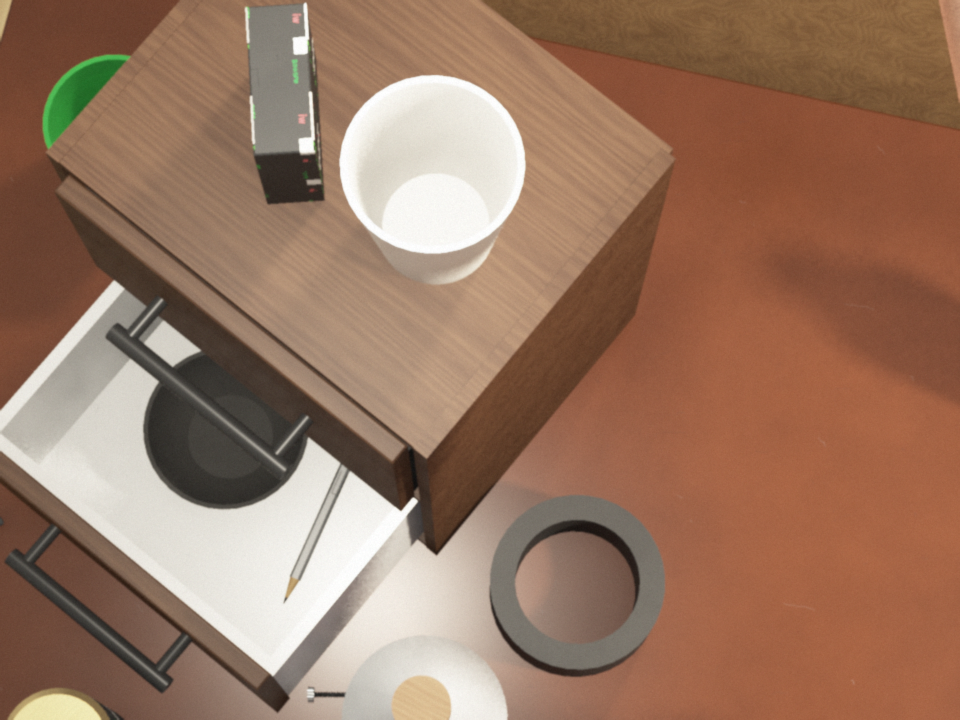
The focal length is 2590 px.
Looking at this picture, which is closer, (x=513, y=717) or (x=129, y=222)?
(x=129, y=222)

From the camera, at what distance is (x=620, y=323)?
162.0 centimetres

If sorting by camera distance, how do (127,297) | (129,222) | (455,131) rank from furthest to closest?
1. (127,297)
2. (129,222)
3. (455,131)

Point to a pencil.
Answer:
(317, 529)

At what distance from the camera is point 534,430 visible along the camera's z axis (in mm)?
1615

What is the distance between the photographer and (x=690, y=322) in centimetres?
165.7

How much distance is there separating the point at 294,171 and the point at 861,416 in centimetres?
52.1

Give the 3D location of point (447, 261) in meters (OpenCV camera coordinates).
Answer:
(-0.015, -0.047, 1.231)

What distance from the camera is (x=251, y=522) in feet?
5.306

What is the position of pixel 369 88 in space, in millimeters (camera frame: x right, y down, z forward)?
(-57, -140, 1332)

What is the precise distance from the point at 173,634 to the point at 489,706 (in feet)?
1.063

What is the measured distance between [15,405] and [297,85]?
35.9 centimetres

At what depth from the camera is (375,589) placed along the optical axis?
5.276 feet

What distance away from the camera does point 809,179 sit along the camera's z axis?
1.678 metres

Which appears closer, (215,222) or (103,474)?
(215,222)

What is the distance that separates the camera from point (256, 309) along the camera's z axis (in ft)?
4.287

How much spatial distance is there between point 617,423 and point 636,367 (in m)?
0.039

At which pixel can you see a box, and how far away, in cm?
(285, 103), 124.0 cm

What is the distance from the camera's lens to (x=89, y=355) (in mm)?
1555
